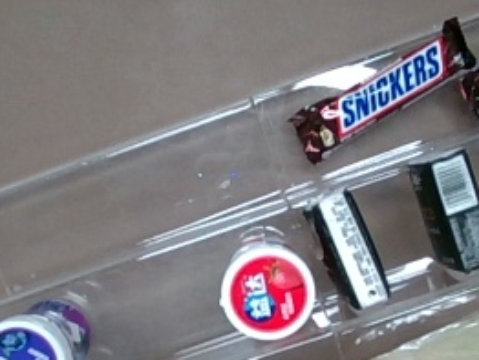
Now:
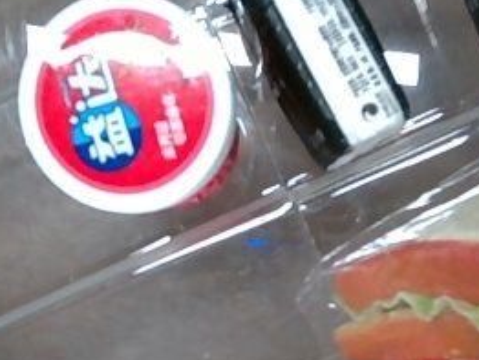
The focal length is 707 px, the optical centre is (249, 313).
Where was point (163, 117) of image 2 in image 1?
[284, 302]
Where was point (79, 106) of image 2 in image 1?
[249, 294]
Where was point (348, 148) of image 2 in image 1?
[360, 308]
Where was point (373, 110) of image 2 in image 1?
[373, 293]
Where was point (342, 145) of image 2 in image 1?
[358, 306]
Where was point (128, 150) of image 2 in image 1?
[268, 314]
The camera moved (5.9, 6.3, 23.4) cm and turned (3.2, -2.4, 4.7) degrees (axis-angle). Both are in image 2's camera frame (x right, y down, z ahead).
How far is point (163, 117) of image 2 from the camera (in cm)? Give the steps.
Match in image 1: (284, 302)
Lens distortion: small
Corrected for the turn = (284, 302) rotated by (-3.2, 2.4, -4.7) degrees = (314, 337)
Parallax in y = 337 - 117 = 220 px
Pixels from centre = 337 - 313 = 24 px
Depth = (focal length * move down - pixels from centre * move ahead) / parallax = (707 * 6.3 - 24 * 23.4) / 220 = (4454.1 - 561.6) / 220 = 3892.5 / 220 = 17.7 cm
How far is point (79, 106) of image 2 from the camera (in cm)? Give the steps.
Match in image 1: (249, 294)
Lens distortion: small
Corrected for the turn = (249, 294) rotated by (-3.2, 2.4, -4.7) degrees = (279, 332)
Parallax in y = 332 - 106 = 226 px
Pixels from centre = 332 - 313 = 19 px
Depth = (focal length * move down - pixels from centre * move ahead) / parallax = (707 * 6.3 - 19 * 23.4) / 226 = (4454.1 - 444.6) / 226 = 4009.5 / 226 = 17.7 cm
